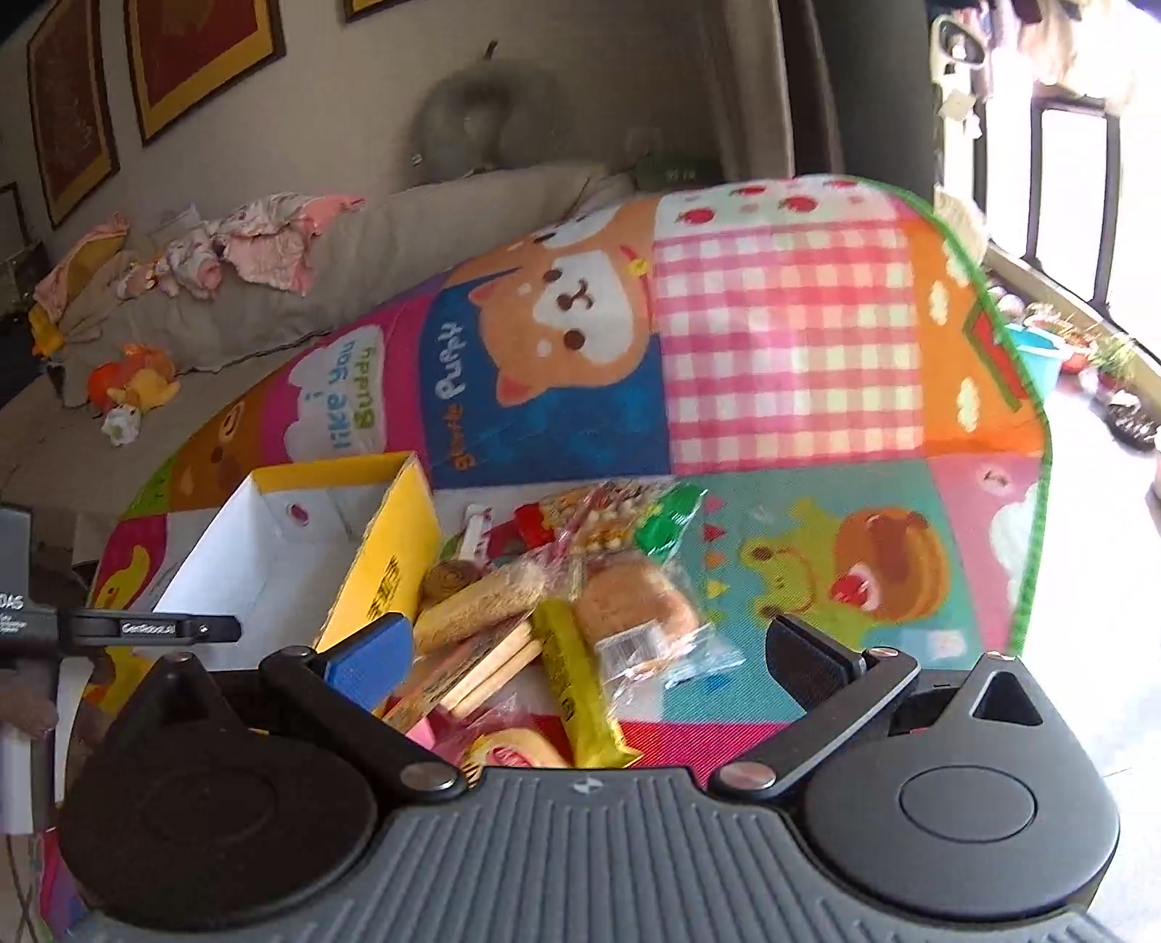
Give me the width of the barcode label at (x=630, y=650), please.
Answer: 2.3 centimeters.
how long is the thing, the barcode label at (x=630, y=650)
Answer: 3.4 centimeters.
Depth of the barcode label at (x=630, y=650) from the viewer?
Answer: 26.4 centimeters.
